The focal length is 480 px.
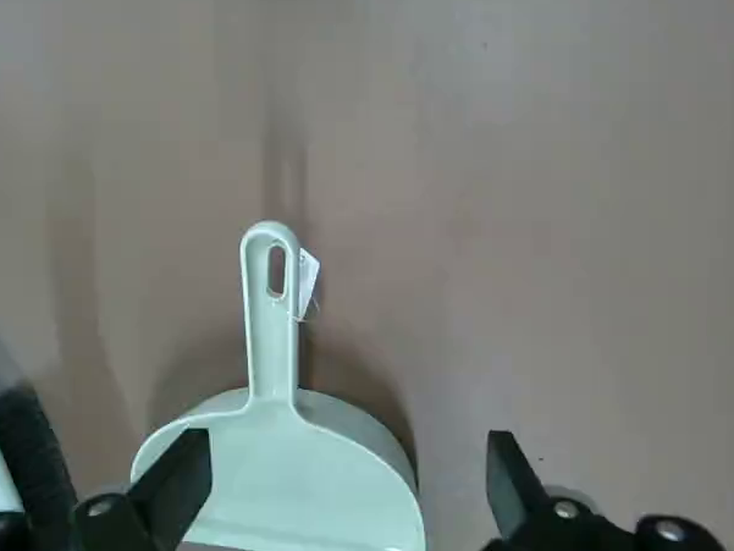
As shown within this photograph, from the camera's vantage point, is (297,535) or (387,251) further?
(297,535)

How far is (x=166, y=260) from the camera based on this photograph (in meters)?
0.360

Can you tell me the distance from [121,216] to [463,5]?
0.283 metres

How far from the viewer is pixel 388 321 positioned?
0.349m

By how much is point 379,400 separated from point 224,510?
0.549 ft

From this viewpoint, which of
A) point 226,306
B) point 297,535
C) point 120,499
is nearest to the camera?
point 120,499

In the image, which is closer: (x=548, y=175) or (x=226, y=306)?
(x=548, y=175)

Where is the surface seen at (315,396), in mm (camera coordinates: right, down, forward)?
(-38, 91, 354)

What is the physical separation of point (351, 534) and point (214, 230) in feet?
0.877

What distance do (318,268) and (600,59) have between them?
0.233m

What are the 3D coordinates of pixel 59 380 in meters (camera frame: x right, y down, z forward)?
(-0.253, 0.086, 0.390)

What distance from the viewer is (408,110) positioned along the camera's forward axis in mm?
320

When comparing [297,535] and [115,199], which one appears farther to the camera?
[297,535]

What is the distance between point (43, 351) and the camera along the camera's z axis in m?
0.386

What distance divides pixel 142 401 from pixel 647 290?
1.293 ft

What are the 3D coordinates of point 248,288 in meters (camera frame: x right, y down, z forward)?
(-0.069, 0.008, 0.278)

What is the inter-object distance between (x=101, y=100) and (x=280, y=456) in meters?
0.296

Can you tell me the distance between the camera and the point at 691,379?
0.332 metres

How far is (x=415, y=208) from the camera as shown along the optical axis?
0.332m

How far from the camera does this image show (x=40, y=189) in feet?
1.181

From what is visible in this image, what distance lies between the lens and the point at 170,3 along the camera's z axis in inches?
12.78

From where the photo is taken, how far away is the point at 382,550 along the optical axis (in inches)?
15.00

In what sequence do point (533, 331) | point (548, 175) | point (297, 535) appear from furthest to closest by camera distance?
point (297, 535) > point (533, 331) > point (548, 175)
